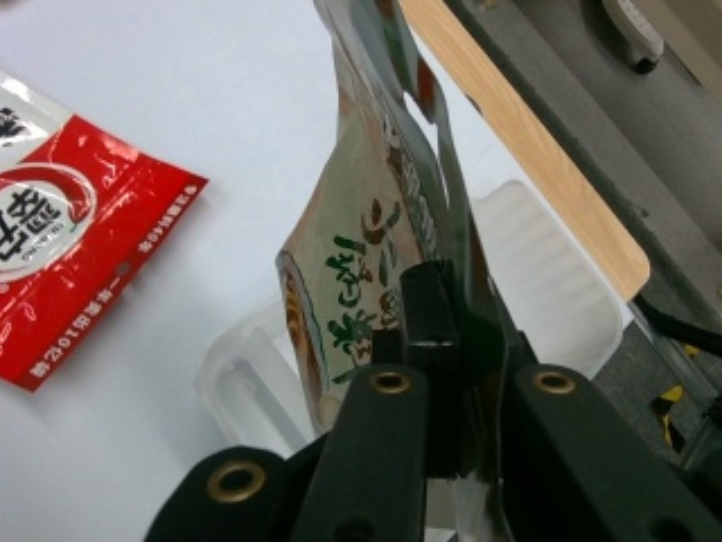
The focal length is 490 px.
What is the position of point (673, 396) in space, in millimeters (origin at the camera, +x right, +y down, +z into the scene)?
(796, 319, 1183)

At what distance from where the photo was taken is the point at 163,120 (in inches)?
13.97

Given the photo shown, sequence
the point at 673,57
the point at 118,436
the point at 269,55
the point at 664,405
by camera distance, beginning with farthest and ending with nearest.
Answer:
the point at 673,57
the point at 664,405
the point at 269,55
the point at 118,436

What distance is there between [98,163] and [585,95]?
60.47 inches

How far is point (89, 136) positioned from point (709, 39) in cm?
134.2

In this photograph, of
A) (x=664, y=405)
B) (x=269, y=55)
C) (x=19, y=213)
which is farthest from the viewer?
(x=664, y=405)

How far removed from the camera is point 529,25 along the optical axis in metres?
1.535

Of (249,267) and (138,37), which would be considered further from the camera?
(138,37)

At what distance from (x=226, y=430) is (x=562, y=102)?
148.8cm

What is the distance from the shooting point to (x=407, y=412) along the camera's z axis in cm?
6.5

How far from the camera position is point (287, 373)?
312mm

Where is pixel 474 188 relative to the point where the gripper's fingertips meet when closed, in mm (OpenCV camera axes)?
(82, -80, 307)

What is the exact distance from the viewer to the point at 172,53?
378mm

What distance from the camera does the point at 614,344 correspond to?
28.9 cm

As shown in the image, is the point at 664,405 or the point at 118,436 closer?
the point at 118,436

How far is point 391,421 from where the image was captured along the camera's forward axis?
0.063m

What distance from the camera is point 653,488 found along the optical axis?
0.049 m

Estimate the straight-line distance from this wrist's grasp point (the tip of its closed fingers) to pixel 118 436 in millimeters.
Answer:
236

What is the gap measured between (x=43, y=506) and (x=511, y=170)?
40.7cm

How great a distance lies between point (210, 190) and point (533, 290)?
239 millimetres

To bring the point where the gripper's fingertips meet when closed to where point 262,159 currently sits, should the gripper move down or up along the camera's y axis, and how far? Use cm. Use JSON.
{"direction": "up", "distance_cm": 9.1}

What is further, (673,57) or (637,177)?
(673,57)

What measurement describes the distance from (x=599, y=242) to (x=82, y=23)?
472 millimetres

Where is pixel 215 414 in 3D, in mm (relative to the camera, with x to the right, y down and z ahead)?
(-80, 79, 276)

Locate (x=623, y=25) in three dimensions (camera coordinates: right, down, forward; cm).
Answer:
(88.3, -82.4, 157.3)

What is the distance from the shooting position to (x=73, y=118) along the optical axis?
0.334 meters

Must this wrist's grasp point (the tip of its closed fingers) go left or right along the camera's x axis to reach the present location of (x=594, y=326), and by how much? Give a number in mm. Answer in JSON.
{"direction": "right", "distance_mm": 141}
